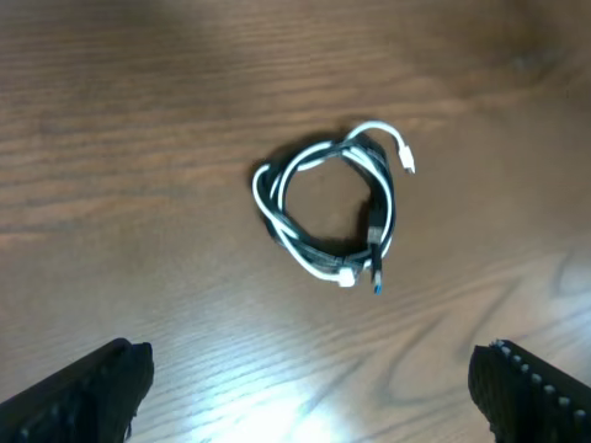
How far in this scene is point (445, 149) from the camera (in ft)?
1.298

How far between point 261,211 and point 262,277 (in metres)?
0.055

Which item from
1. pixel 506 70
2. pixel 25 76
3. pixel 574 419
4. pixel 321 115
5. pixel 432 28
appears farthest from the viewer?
pixel 506 70

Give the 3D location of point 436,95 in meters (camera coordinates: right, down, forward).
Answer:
(0.142, -0.127, 0.396)

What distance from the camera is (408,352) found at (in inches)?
14.61

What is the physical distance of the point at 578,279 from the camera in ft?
1.458

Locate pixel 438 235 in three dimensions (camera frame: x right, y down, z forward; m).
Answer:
(0.141, 0.014, 0.388)

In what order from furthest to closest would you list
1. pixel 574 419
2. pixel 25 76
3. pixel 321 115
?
1. pixel 321 115
2. pixel 25 76
3. pixel 574 419

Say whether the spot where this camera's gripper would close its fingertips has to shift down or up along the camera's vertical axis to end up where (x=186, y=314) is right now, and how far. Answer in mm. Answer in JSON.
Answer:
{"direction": "down", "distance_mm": 38}

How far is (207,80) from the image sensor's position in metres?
0.327

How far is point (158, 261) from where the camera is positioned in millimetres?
308

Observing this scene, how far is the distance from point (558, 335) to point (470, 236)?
16.3cm

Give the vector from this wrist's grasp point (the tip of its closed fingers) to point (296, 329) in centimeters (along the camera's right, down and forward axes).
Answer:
(-0.3, 5.7, 24.4)

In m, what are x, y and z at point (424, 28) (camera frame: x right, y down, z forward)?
(0.130, -0.194, 0.395)

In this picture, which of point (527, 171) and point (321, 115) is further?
point (527, 171)

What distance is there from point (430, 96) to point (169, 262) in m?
0.291

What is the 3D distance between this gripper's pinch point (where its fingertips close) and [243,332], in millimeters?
241

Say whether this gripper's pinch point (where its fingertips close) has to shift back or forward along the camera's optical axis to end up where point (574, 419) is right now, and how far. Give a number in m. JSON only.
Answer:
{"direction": "back", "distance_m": 0.032}

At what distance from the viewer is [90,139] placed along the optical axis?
298 millimetres

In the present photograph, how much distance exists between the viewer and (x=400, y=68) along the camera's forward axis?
1.261 ft

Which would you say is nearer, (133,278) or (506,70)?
(133,278)

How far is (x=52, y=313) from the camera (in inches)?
11.24

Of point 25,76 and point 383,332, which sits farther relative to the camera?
point 383,332

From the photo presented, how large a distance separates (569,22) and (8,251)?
615 mm

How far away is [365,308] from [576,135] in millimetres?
338

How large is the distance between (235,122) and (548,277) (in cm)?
37.4

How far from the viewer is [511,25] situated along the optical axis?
1.419ft
